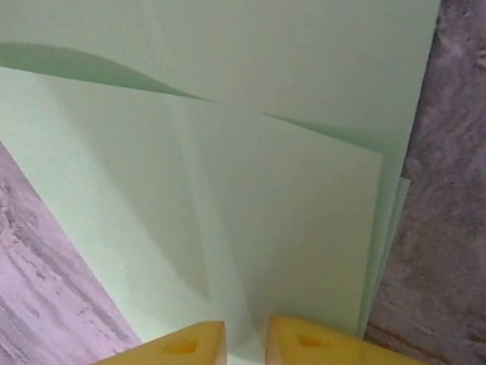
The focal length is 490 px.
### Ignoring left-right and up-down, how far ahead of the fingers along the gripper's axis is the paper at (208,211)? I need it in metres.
Around 0.010 metres

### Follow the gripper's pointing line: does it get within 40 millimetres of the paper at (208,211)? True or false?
True

